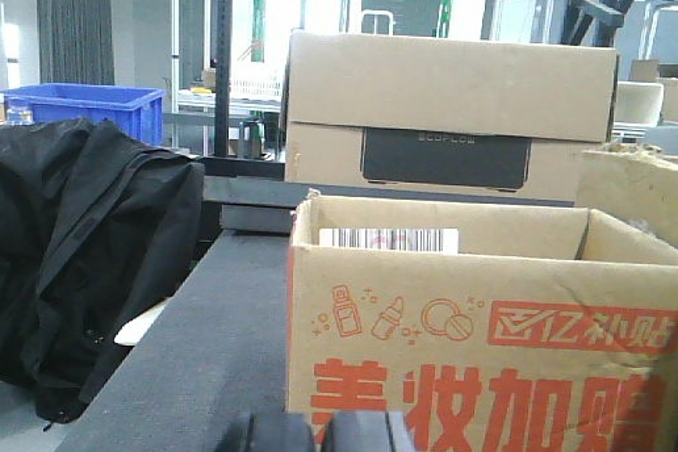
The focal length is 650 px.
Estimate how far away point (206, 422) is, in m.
0.452
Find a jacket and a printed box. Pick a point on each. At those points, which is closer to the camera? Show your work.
Jacket: pixel (34, 259), depth ≈ 107.8 cm
Printed box: pixel (493, 379), depth ≈ 33.4 cm
Compare the depths: 33.4 < 107.8
Closer to the camera: printed box
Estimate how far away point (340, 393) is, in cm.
34.6
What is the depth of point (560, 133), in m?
0.950
